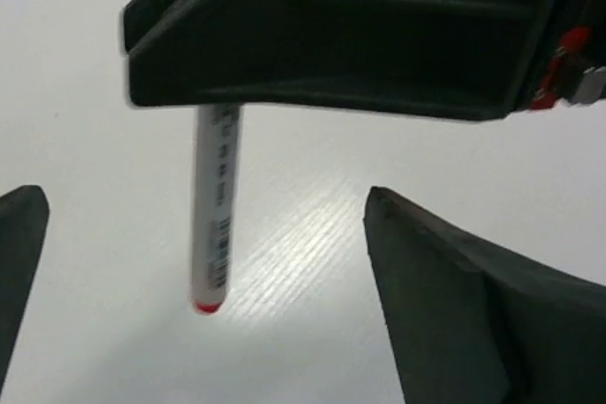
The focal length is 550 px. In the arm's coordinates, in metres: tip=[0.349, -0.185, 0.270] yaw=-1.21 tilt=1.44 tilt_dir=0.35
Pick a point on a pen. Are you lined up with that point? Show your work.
Pen: at (215, 201)
Going straight down, the gripper lands at: (202, 198)
Error right in the image ≈ 0.003 m
Error up in the image ≈ -0.002 m
Image right, in the arm's axes = (cos(yaw), sin(yaw)) = (cos(-1.21), sin(-1.21)) = (0.353, -0.936)
Image up, in the arm's axes = (-sin(yaw), cos(yaw)) = (0.936, 0.353)
Move = error right × image right + error up × image up = 0.003 × (0.353, -0.936) + (-0.002) × (0.936, 0.353) = (-0.001, -0.004) m
New position = tip + move = (0.349, -0.185) + (-0.001, -0.004) = (0.348, -0.189) m
Distance to move = √((-0.001)² + (-0.004)²) = 0.004 m
Lined up (within 0.02 m)? 0.004 < 0.02, so yes
